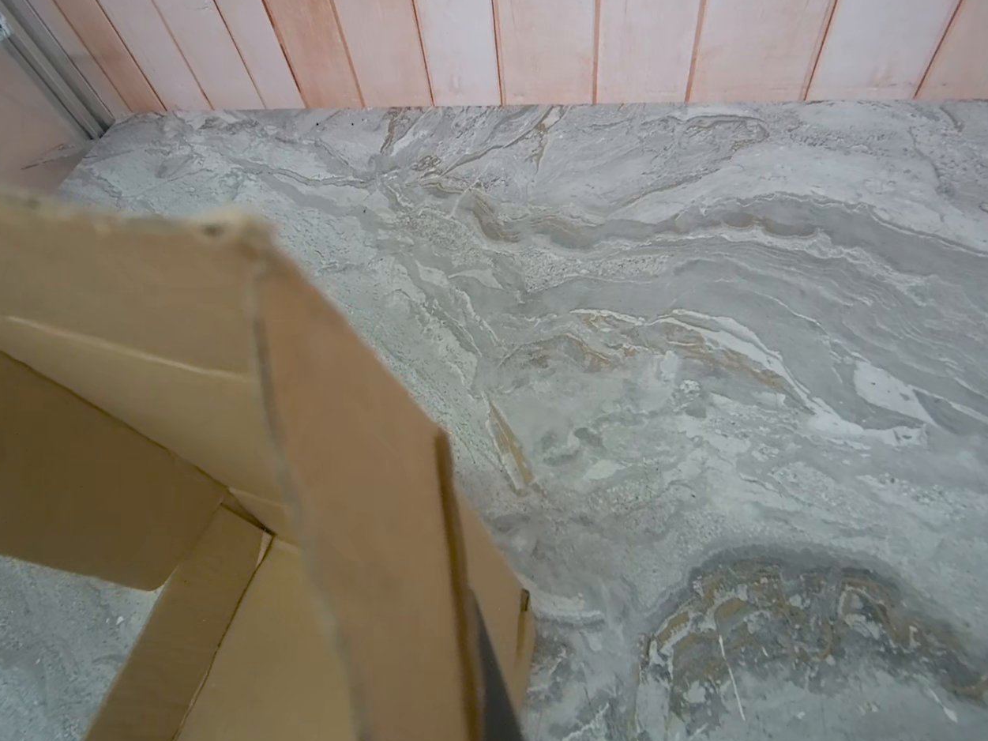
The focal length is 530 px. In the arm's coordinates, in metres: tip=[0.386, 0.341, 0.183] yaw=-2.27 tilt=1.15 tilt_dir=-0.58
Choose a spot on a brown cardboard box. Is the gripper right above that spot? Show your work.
Brown cardboard box: pixel (182, 502)
Spot straight below the gripper: (431, 619)
Gap right in the picture ~ -0.121 m
Gap up in the picture ~ 0.059 m
Picture right, in the arm's axes = (cos(yaw), sin(yaw)) = (cos(-2.27), sin(-2.27)) = (-0.644, -0.765)
Picture up, in the arm's axes = (-sin(yaw), cos(yaw)) = (0.765, -0.644)
Move = gap right * picture right + gap up * picture up = -0.121 * (-0.644, -0.765) + 0.059 * (0.765, -0.644) = (0.123, 0.055) m
Target = tip + move = (0.386, 0.341) + (0.123, 0.055) = (0.509, 0.396) m
Distance to move = sqrt(0.123**2 + 0.055**2) = 0.135 m
Lined up (within 0.02 m)? 0.135 >= 0.02, so no
